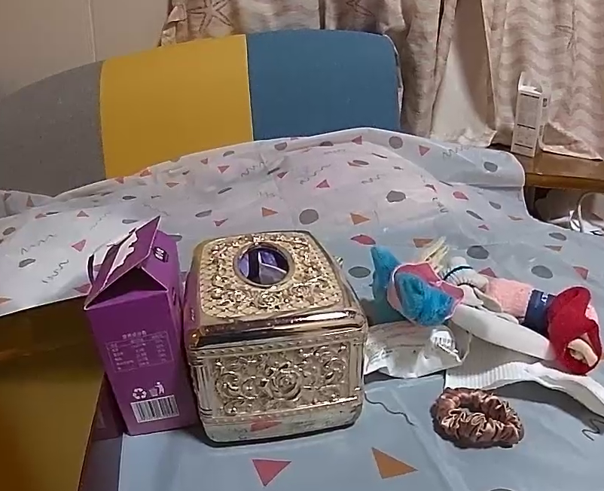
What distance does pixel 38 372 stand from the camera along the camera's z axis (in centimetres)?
41.2

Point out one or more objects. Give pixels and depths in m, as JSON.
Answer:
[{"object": "purple carton", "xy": [141, 340], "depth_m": 0.303}]

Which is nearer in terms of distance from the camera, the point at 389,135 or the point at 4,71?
the point at 389,135

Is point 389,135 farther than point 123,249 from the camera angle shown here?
Yes

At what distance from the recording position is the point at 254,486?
0.914ft

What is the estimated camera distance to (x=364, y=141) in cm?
102.0

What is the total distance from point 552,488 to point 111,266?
351mm

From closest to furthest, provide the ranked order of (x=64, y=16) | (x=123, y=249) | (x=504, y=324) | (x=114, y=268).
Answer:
1. (x=114, y=268)
2. (x=123, y=249)
3. (x=504, y=324)
4. (x=64, y=16)

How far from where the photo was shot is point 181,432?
1.076ft

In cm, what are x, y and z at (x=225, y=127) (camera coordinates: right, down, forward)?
(-19.0, -30.3, 113.7)

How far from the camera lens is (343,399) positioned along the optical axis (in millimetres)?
317

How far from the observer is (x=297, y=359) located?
298 millimetres

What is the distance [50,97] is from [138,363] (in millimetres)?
1089

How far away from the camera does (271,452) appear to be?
1.010 ft

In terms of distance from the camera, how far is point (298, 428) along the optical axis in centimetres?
31.7

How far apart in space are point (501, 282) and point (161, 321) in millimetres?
351

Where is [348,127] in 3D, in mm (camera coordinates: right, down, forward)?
(114, -307, 1166)

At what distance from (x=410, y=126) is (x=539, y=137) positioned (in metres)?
0.37
